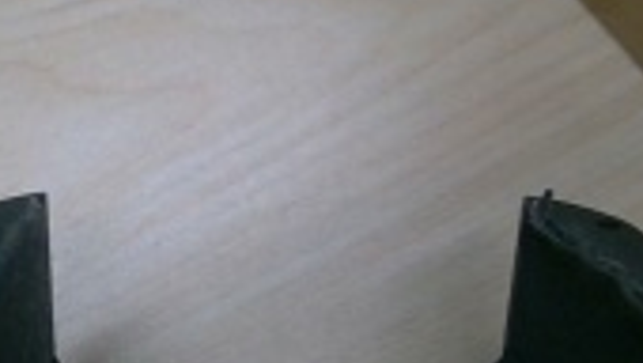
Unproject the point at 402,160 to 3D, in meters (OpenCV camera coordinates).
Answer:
(0.012, -0.003, 0.127)

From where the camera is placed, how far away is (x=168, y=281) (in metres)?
0.114

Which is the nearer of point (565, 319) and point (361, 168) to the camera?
point (565, 319)

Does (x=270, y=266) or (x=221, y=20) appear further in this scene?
(x=221, y=20)

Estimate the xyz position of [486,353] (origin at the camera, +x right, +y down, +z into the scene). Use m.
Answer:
(0.022, 0.023, 0.113)

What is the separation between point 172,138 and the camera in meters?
0.126

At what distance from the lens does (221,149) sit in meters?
0.126

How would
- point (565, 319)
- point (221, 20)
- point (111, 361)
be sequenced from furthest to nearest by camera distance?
point (221, 20)
point (111, 361)
point (565, 319)

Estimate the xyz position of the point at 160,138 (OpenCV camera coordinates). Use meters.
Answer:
(-0.025, -0.007, 0.126)

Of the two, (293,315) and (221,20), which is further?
(221,20)

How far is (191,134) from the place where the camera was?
127mm

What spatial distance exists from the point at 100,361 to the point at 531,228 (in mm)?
58

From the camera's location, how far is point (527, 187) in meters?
0.127

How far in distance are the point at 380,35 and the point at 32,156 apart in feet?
0.196

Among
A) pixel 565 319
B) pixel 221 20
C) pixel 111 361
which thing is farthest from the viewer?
pixel 221 20

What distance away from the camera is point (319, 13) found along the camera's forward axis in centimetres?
14.0

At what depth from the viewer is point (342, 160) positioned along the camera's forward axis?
126 mm

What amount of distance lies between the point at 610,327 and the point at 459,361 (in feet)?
0.119

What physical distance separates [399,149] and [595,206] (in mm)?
29

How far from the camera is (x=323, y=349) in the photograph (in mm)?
111

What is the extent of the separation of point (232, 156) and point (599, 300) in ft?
0.202

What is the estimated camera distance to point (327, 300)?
0.115 m

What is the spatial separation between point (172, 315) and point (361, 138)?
0.132 feet
